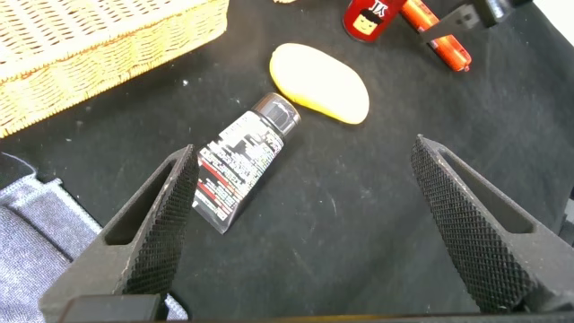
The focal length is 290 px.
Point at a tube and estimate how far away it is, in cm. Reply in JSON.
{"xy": [242, 166], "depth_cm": 26.1}
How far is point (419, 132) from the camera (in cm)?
37.3
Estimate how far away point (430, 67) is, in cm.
42.2
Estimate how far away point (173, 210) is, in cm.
9.4
